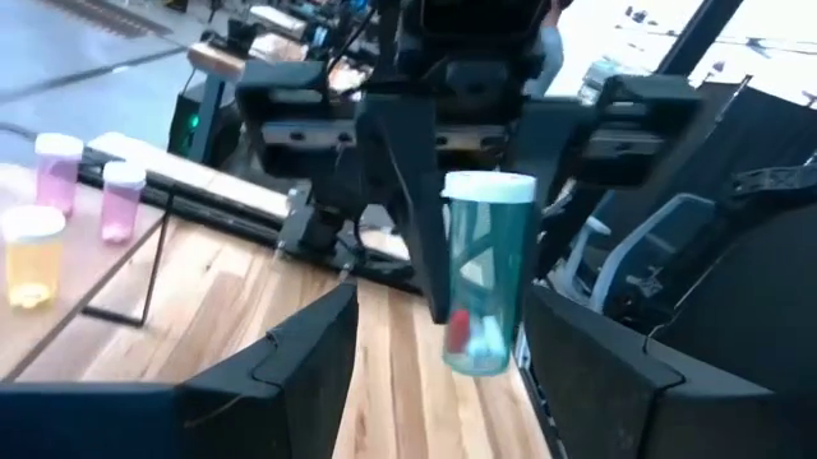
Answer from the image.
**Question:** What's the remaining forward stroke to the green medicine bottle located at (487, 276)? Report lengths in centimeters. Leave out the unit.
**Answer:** 1.5

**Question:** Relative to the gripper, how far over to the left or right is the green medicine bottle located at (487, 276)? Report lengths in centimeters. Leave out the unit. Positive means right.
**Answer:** +1.3

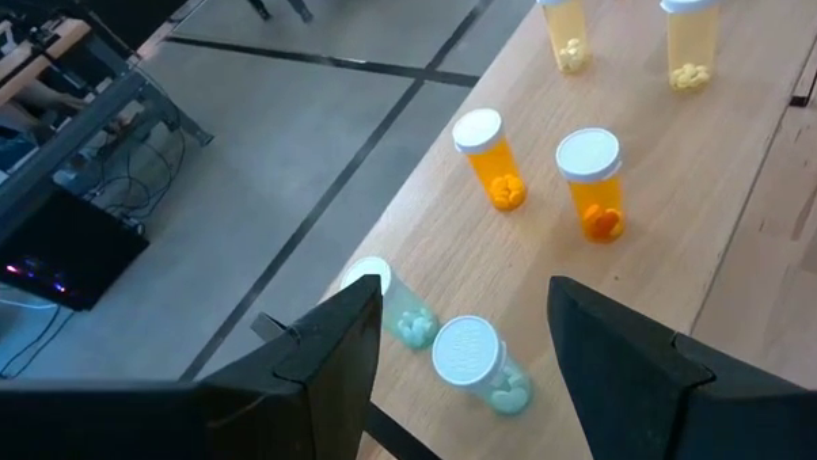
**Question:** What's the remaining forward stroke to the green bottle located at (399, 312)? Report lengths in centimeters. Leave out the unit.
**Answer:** 8.6

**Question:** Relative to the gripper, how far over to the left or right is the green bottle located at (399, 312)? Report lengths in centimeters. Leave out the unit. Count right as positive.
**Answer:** -2.6

